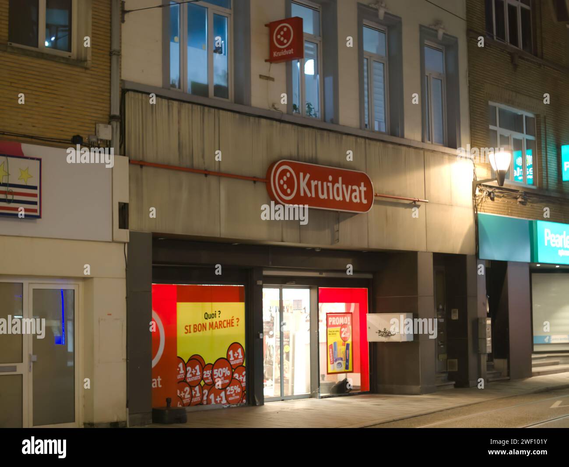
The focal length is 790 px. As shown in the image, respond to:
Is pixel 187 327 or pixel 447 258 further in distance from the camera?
pixel 447 258

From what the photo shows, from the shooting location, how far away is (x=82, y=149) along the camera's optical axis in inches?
495

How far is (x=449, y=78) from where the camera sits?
66.5ft

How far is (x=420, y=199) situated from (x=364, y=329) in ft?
11.0

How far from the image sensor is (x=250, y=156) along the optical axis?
594 inches

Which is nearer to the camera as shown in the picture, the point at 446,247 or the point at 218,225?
the point at 218,225

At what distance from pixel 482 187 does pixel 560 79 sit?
19.5 ft

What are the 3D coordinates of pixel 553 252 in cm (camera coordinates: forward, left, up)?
(2247, -761, -55)

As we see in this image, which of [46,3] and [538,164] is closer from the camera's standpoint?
[46,3]

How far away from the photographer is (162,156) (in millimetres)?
13656

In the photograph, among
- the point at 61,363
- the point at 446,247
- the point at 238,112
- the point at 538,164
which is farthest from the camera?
the point at 538,164

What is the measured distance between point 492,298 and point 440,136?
486 cm

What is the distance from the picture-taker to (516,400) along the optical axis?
1675 centimetres

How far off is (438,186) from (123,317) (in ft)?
30.5

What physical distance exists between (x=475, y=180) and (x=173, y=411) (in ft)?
35.1

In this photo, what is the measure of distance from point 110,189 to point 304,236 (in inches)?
178

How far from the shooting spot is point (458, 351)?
1983 cm

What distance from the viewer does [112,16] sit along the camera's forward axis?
13.2 m

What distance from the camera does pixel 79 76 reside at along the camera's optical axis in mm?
12734

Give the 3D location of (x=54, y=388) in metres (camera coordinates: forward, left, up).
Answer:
(12.32, 3.57, -2.41)

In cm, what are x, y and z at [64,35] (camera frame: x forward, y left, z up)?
(1295, 359, 323)

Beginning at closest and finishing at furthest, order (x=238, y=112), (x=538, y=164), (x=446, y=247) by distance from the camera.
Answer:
(x=238, y=112) < (x=446, y=247) < (x=538, y=164)

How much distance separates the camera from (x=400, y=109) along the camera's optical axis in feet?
61.1
